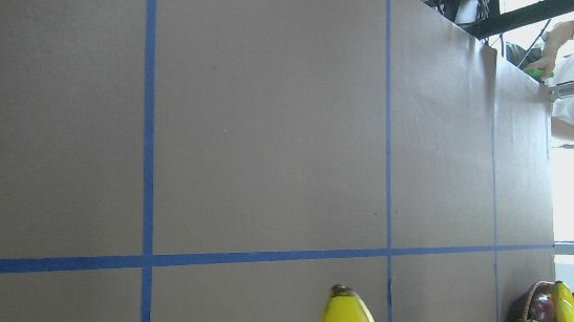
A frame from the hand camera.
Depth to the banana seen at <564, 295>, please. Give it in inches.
It's 38.4 in away.
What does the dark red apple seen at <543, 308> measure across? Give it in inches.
I'd say 2.2 in.
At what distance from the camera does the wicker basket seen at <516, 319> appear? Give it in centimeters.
Roughly 95.9 cm.
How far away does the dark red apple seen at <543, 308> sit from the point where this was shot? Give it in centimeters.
The camera is 95.0 cm from the dark red apple seen at <543, 308>.
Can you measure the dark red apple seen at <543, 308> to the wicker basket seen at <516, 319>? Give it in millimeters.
It comes to 53 mm.
